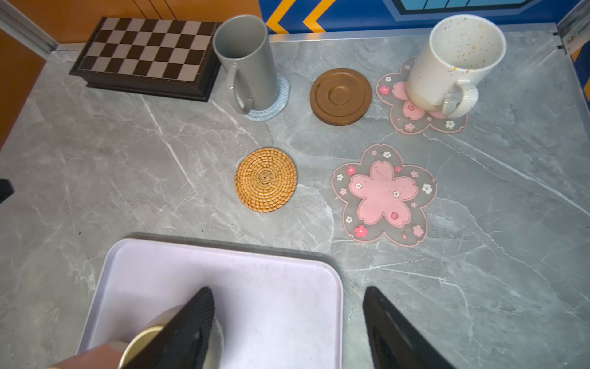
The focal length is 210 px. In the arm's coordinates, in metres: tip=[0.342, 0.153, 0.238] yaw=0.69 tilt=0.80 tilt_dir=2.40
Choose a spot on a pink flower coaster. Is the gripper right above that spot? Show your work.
Pink flower coaster: at (386, 191)
Spot straight below the gripper: (311, 269)
Gap right in the picture: about 0.119 m
Gap up in the picture: about 0.107 m
Picture right, in the arm's axes = (cos(yaw), sin(yaw)) = (cos(0.69), sin(0.69)) = (0.771, 0.637)
Picture up, in the arm's axes = (-sin(yaw), cos(yaw)) = (-0.637, 0.771)
Move = gap right * picture right + gap up * picture up = 0.119 * (0.771, 0.637) + 0.107 * (-0.637, 0.771) = (0.024, 0.158) m
Target = tip + move = (0.342, 0.153) + (0.024, 0.158) = (0.366, 0.311) m
Distance to move = sqrt(0.024^2 + 0.158^2) = 0.160 m
Lined up (within 0.02 m)? 0.160 >= 0.02, so no
